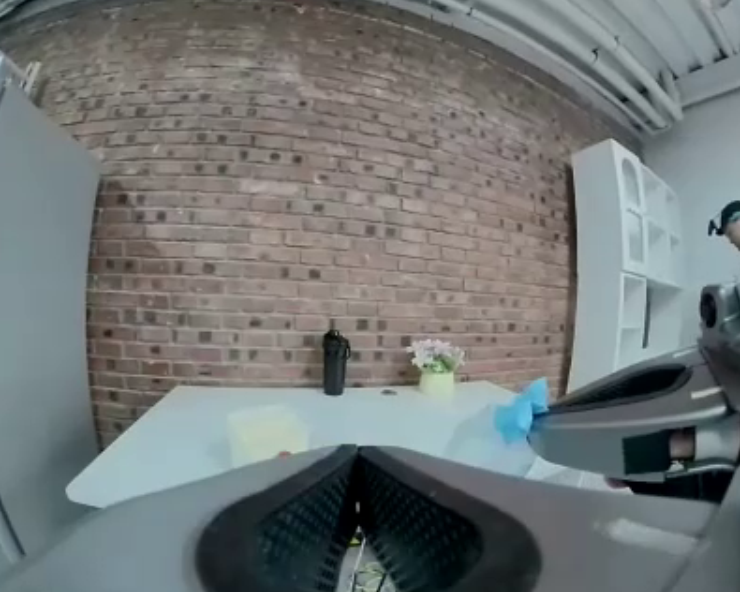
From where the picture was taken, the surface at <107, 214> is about 72 centimetres away.
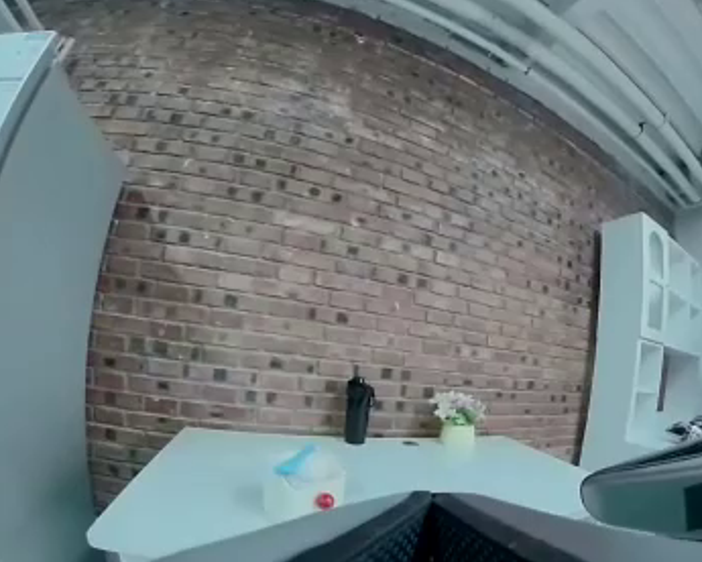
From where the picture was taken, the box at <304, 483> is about 42 centimetres away.
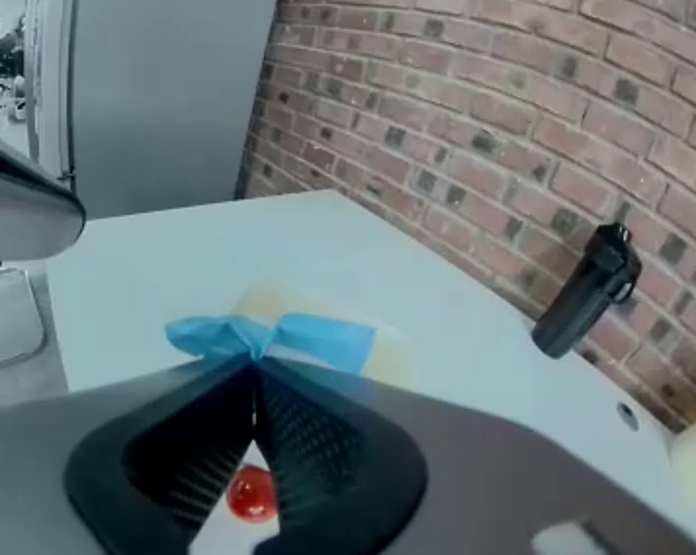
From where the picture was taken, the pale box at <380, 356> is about 34 centimetres away.
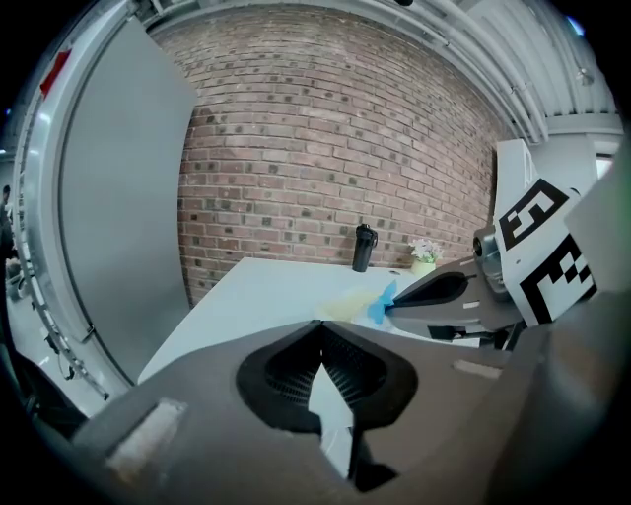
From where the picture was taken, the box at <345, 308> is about 38 centimetres away.
